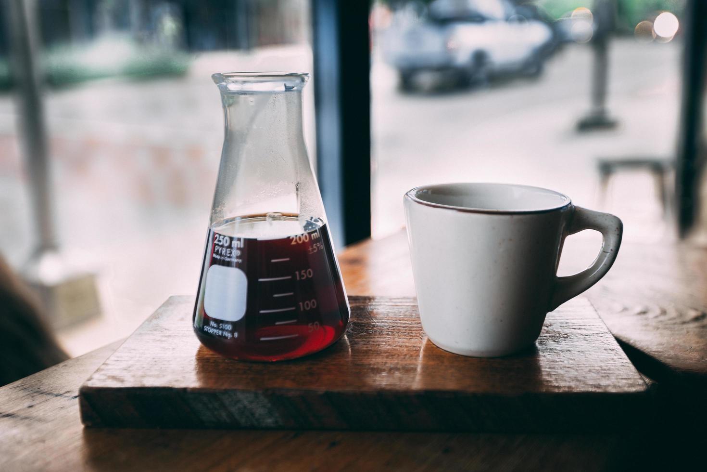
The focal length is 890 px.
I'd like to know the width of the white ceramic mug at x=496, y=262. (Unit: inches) about 4.1 in
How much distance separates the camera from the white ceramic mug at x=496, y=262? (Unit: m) about 0.423 m
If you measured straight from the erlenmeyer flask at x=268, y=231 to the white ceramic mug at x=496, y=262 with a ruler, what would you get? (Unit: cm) about 11.7 cm
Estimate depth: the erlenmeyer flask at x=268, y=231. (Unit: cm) about 45.8 cm
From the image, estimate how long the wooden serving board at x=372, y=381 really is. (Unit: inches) about 10.4 in
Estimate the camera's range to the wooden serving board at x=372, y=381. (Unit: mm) about 422 mm
